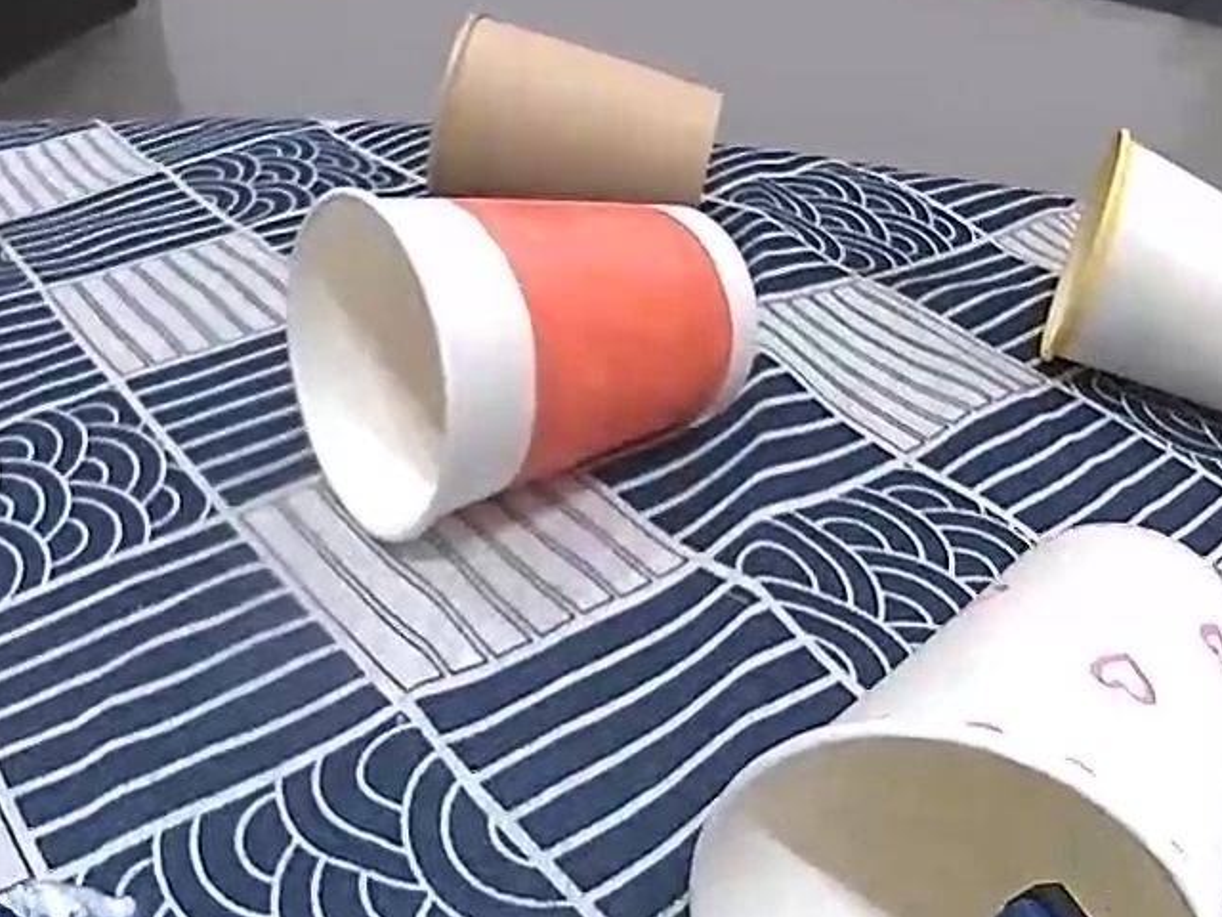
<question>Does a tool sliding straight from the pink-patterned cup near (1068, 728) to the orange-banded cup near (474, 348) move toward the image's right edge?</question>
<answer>no</answer>
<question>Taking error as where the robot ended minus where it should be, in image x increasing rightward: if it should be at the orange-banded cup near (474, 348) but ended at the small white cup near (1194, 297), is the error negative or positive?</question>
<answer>positive</answer>
